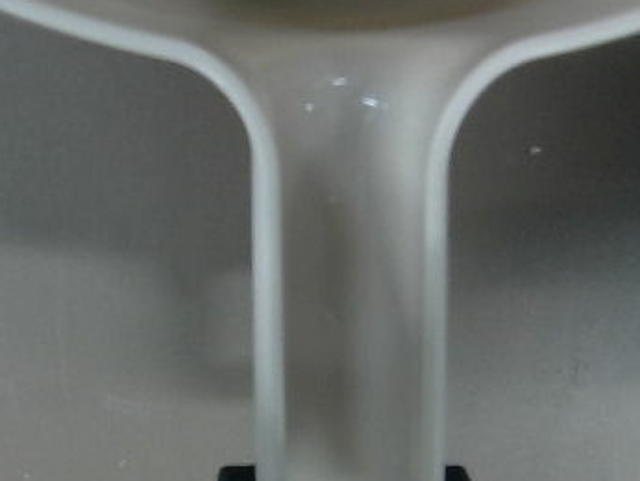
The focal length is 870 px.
[request] Which is closest to the camera between the point at (583, 174) and the point at (232, 37)?
[reply] The point at (232, 37).
[request] i need the depth for the point at (407, 132)
Round it.
[reply] Roughly 15 cm.
[request] How far back from the lens is the point at (391, 87)? Round it.
[reply] Roughly 15 cm.
[request] What's the z-distance of the point at (594, 208) from the camera? Round it.
[reply] Roughly 22 cm.
[request] Give me the range from the camera to the point at (592, 248). Round it.
[reply] Roughly 22 cm.
[request] What's the distance from my viewpoint to the point at (184, 339)? Round it.
[reply] Roughly 22 cm.
